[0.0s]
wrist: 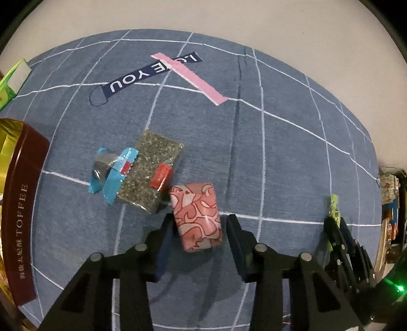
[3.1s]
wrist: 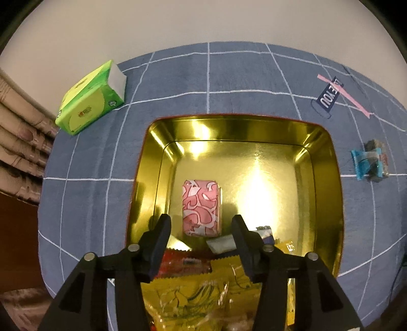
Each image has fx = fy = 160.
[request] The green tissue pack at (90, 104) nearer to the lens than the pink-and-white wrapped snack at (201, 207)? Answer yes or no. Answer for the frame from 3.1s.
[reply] No
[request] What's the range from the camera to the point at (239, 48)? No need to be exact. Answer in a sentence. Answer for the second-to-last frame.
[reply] The point at (239, 48) sits 21 centimetres from the camera.
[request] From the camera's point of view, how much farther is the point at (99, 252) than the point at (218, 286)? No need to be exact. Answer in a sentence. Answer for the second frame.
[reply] Along the optical axis, the point at (99, 252) is offset behind the point at (218, 286) by 6 centimetres.
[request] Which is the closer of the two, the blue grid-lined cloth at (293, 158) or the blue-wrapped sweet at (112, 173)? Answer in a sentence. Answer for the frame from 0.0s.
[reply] From the camera's viewpoint, the closer of the blue grid-lined cloth at (293, 158) and the blue-wrapped sweet at (112, 173) is the blue-wrapped sweet.
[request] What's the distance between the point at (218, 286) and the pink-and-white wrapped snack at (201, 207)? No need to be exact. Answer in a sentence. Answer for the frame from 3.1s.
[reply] In the real scene, the point at (218, 286) and the pink-and-white wrapped snack at (201, 207) are separated by 7 centimetres, point to point.
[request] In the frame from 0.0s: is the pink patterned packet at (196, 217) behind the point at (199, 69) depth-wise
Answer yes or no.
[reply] No
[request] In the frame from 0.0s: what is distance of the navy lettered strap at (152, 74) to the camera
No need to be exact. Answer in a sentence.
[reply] The navy lettered strap at (152, 74) has a depth from the camera of 16 centimetres.
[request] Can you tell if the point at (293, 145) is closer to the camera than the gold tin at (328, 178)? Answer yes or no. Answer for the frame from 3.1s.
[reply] No
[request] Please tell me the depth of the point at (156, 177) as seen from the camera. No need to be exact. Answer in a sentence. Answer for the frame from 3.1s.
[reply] Looking through the camera, the point at (156, 177) is about 16 centimetres away.
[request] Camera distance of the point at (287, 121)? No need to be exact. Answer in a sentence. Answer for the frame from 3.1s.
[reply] The camera sees the point at (287, 121) at a depth of 12 centimetres.
